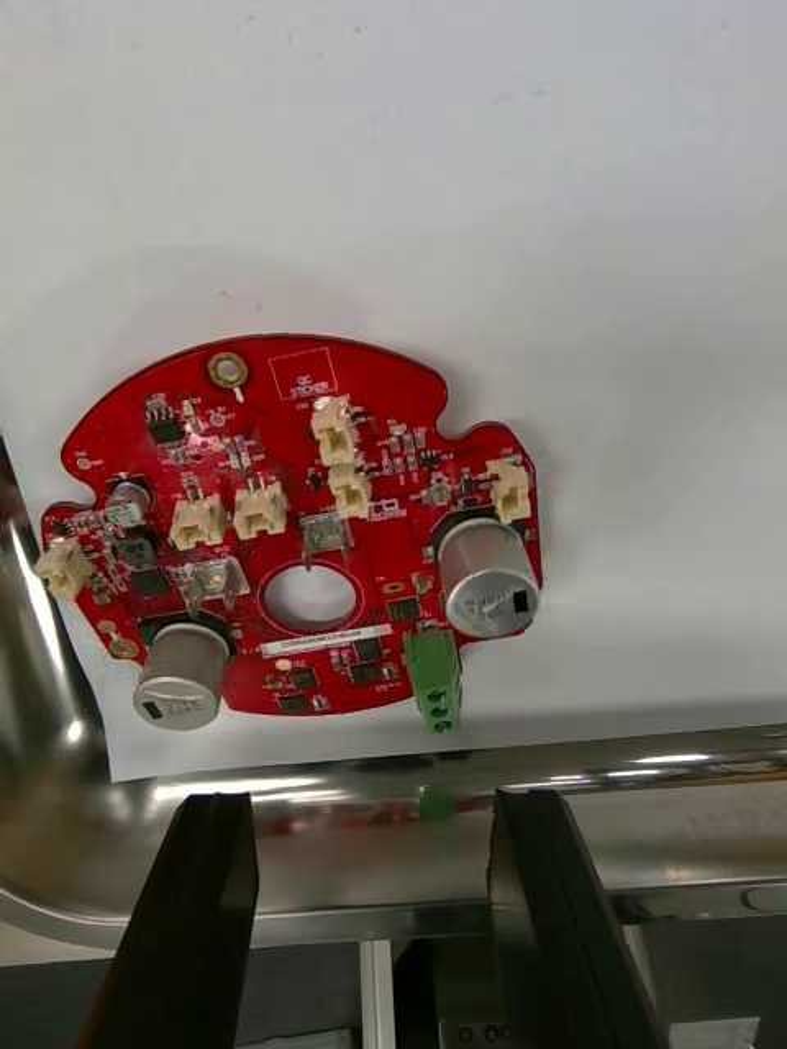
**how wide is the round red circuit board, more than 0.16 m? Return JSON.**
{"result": false}

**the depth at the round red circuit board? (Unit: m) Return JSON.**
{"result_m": 0.121}

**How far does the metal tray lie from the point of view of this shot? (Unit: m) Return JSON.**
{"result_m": 0.153}

